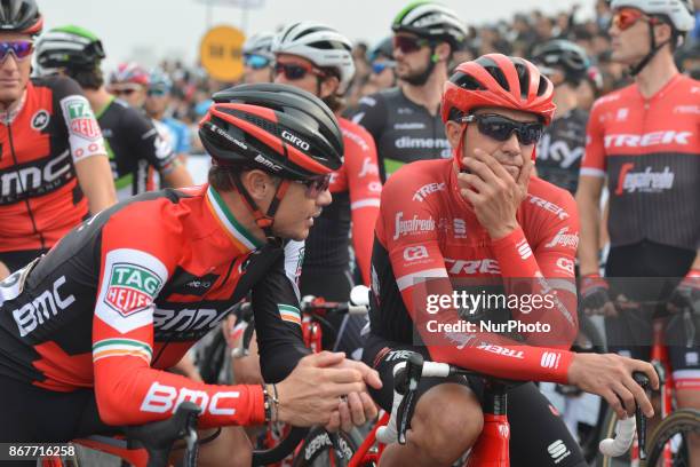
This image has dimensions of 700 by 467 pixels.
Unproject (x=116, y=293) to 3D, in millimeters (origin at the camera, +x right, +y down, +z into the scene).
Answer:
(-767, 197, 6598)

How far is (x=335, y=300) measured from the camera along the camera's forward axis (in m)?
12.4

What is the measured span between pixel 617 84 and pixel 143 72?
7011mm

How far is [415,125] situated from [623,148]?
1.86 metres

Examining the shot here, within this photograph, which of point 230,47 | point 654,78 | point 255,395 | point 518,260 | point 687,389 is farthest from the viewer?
point 230,47

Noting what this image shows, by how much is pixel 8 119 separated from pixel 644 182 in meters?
4.18

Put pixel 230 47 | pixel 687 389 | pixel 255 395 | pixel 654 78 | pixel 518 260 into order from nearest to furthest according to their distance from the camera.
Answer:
pixel 255 395 → pixel 518 260 → pixel 687 389 → pixel 654 78 → pixel 230 47

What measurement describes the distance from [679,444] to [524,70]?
9.78ft

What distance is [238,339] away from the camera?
12164mm

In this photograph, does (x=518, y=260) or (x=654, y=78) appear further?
(x=654, y=78)

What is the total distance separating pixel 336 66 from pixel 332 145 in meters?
5.67

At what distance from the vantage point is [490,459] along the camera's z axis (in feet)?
24.1

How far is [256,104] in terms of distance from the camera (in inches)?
282

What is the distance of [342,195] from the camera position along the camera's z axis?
40.4 ft

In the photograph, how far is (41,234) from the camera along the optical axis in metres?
11.8

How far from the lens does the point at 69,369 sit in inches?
290

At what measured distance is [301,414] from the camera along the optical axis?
6.52m

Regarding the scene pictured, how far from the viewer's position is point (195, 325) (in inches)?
303

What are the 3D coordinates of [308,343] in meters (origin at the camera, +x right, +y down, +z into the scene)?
(-0.23, 0.61, 11.07)

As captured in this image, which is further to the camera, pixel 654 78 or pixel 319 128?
pixel 654 78

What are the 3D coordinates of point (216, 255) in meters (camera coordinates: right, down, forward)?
(-0.48, 0.08, 7.25)

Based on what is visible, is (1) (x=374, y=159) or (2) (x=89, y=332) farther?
(1) (x=374, y=159)

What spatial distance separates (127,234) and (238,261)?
77cm
